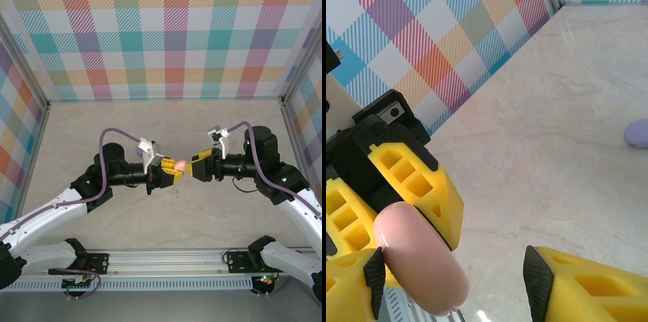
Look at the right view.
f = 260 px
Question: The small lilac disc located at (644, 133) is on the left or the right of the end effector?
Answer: Pretty sure it's right.

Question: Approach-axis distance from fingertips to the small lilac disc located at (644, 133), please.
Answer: 31.2 centimetres along the approach axis.

